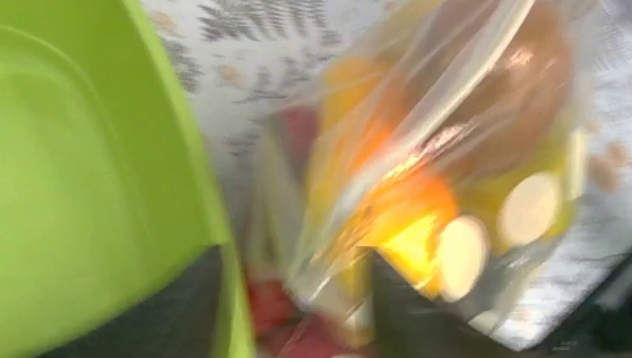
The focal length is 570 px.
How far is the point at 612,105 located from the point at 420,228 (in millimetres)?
470

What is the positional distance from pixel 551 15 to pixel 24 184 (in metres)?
0.265

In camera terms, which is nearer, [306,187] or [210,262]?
[210,262]

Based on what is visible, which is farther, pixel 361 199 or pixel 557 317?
pixel 557 317

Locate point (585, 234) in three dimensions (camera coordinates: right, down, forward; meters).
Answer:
(0.223, 0.047, 0.473)

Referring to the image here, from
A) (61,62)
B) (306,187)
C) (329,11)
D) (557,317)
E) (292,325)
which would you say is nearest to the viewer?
(306,187)

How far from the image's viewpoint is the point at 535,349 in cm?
39.6

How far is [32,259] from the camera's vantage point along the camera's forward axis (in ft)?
0.921

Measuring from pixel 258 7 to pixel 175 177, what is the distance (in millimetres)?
206

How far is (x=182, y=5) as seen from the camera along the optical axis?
40.0 cm

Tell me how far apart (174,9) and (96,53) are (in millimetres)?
100

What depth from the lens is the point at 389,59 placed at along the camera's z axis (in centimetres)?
22.3

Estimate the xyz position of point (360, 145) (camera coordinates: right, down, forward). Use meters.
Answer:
(0.015, -0.012, 0.197)

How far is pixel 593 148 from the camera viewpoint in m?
0.531

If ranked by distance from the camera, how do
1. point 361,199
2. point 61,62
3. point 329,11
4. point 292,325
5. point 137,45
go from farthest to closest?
point 329,11
point 61,62
point 137,45
point 292,325
point 361,199

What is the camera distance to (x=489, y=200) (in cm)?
21.3

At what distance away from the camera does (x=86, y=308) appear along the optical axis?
0.281 metres

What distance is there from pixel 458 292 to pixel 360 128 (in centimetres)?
7.1

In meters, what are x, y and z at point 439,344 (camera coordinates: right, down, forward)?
(0.018, 0.024, 0.083)

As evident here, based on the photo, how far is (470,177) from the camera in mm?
207

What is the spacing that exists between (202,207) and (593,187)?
38.8 centimetres

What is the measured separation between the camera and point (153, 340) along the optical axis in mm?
83

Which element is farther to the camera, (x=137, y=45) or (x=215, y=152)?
(x=215, y=152)
